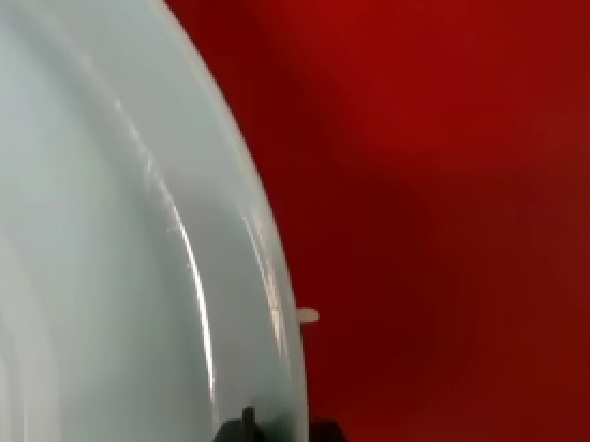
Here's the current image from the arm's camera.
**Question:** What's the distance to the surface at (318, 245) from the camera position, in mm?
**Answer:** 106mm

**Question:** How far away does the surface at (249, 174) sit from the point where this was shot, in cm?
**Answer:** 9.9cm

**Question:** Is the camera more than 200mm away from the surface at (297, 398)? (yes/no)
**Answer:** No

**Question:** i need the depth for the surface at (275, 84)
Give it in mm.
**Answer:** 104mm

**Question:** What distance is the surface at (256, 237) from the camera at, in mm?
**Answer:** 101mm

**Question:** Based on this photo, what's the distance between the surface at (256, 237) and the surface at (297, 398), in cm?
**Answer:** 2.5cm

